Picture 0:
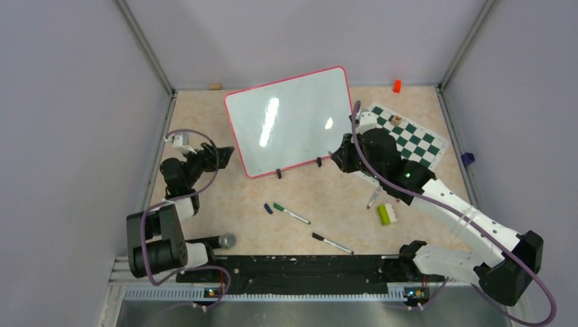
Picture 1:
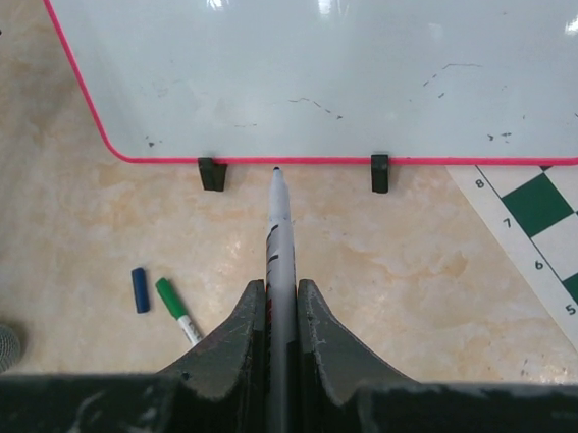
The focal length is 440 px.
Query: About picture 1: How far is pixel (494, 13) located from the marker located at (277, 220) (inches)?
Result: About 8.3 inches
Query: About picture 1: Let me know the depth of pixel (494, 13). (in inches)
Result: About 10.5 inches
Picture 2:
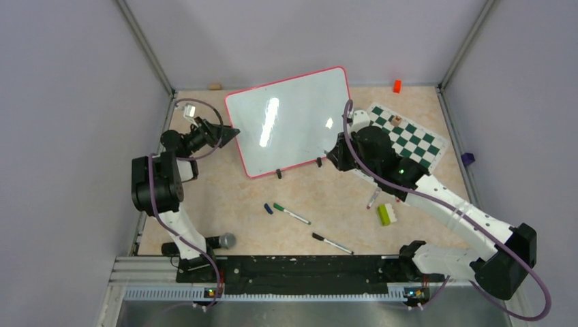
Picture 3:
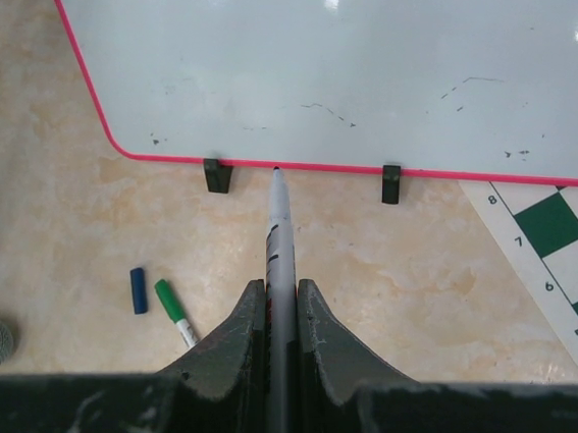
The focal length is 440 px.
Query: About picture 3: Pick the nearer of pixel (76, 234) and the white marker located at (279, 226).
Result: The white marker located at (279, 226)
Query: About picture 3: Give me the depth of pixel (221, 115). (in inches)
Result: About 14.2 inches
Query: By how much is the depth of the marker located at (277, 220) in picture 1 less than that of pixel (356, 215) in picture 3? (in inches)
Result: 8.1 inches
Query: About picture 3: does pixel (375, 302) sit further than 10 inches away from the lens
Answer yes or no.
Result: Yes
